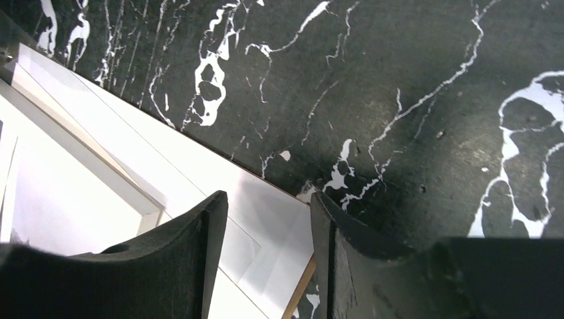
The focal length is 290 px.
How much further from the camera does point (534, 25) appear to be than point (342, 282)? Answer in a sentence.
Answer:
The range offset of point (534, 25) beyond point (342, 282) is 34 mm.
camera to point (318, 305) longer than camera to point (548, 78)?
Answer:
Yes.
From where this photo was taken, how far away is point (545, 40)? Answer in a sentence.
Answer:
Point (545, 40) is at a depth of 108 mm.
What distance separates point (433, 172) from the camera? Answer in a sentence.
Answer:
In this image, the depth of point (433, 172) is roughly 129 mm.
depth of point (496, 218)
Answer in a sentence.
Answer:
From the viewpoint of this photo, point (496, 218) is 121 mm away.
